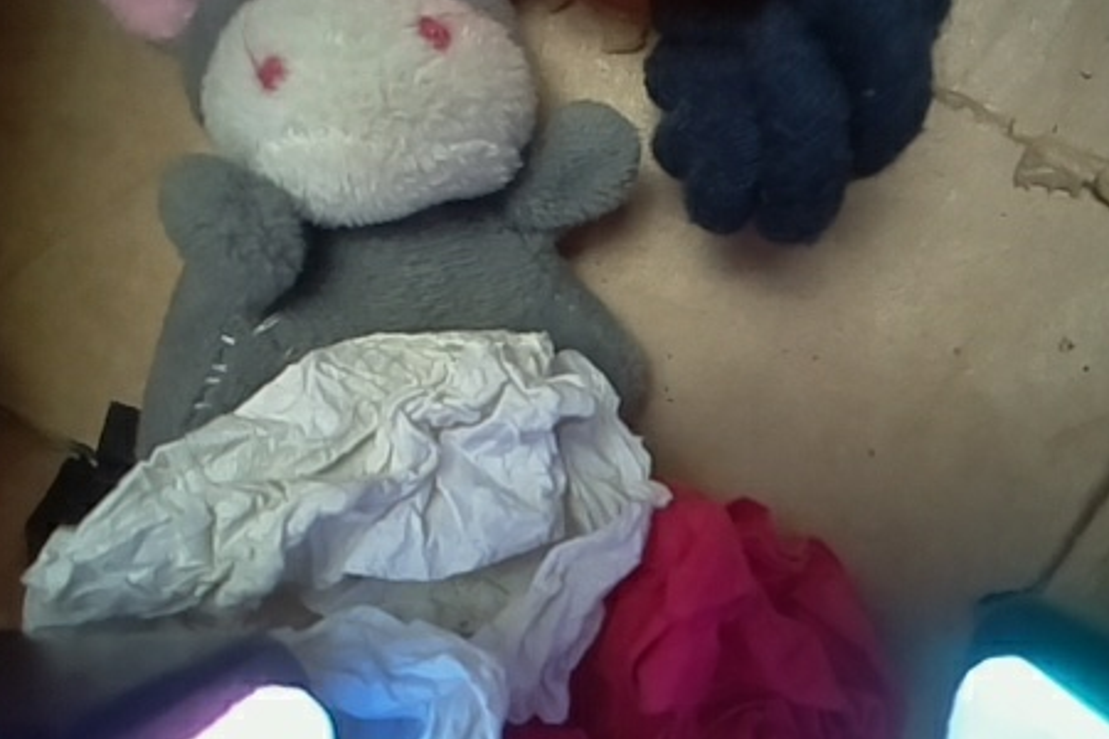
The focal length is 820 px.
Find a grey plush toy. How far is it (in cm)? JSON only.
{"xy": [383, 188], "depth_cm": 7.6}
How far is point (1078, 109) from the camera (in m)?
0.10
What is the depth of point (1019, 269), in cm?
10.2
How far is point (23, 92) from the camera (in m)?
0.13
